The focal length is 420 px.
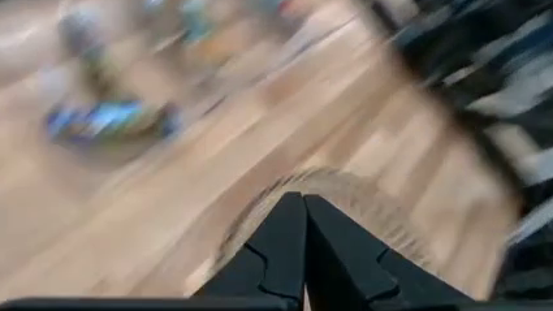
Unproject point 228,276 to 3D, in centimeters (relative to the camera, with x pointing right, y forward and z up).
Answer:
(-0.7, 6.4, -1.8)

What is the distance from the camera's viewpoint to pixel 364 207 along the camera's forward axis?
2.015ft

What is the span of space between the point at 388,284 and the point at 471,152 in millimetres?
869

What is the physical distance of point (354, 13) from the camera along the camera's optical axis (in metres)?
0.816

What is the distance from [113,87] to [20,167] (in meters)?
0.133

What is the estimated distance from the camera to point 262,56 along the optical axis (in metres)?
0.626

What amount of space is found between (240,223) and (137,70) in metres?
0.219

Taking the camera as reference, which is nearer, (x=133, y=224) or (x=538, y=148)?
(x=133, y=224)

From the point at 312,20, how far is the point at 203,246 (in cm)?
45.7

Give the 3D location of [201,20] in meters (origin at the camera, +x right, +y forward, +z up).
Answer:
(-0.096, 0.530, 0.172)

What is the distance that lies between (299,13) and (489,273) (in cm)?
55.0

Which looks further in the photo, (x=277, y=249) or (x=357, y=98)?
(x=357, y=98)

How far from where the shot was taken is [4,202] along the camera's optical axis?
14.64 inches

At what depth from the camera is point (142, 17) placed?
1.750 feet

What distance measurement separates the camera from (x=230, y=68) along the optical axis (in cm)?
58.5

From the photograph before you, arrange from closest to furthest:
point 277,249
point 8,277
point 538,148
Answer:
point 277,249 → point 8,277 → point 538,148

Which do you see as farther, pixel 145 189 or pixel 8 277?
pixel 145 189

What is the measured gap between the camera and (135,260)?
417 millimetres

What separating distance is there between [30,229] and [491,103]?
831 mm

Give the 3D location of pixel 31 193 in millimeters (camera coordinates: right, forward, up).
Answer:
(-228, 387, -35)

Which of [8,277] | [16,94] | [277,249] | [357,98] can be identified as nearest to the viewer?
[277,249]

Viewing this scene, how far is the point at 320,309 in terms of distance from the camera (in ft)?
0.275

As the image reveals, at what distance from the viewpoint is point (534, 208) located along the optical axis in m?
0.826
